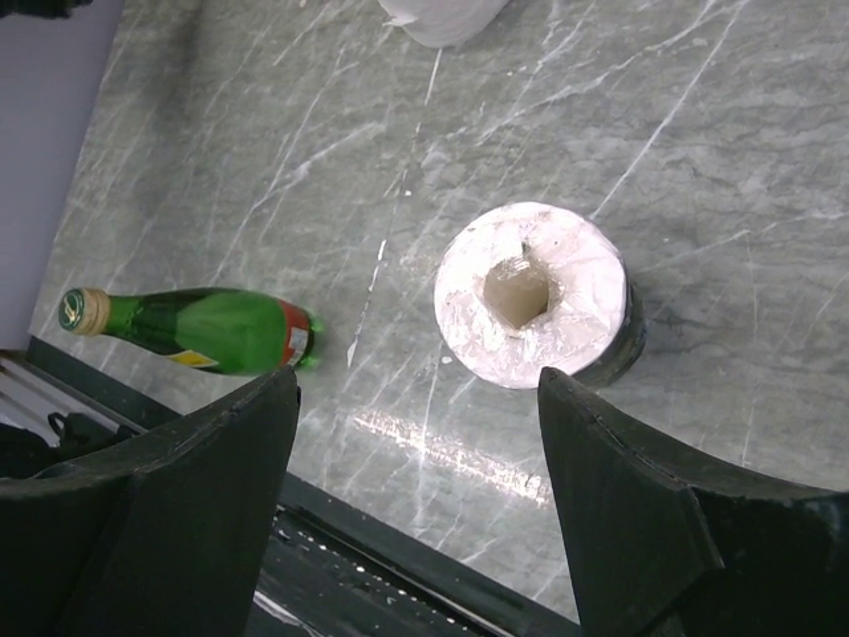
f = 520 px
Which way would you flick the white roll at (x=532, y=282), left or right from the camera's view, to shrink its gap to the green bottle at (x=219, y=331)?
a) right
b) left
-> b
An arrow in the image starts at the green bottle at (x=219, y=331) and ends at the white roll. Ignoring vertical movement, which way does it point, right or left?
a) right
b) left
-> a
